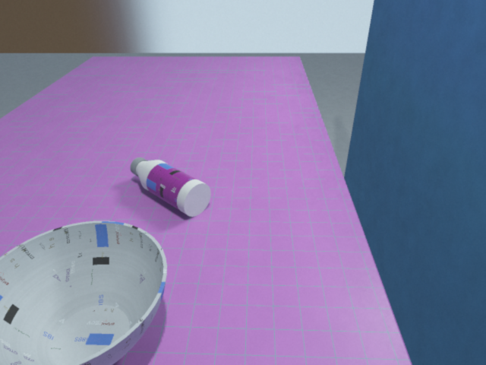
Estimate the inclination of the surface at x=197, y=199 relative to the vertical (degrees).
0
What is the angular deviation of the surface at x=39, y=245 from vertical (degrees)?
13
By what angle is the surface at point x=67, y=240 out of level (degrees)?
70
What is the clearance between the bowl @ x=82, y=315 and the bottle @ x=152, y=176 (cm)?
12
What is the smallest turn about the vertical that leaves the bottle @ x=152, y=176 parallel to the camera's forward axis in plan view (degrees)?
48
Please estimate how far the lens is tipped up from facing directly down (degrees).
57
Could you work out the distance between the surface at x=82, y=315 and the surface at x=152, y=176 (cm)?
22
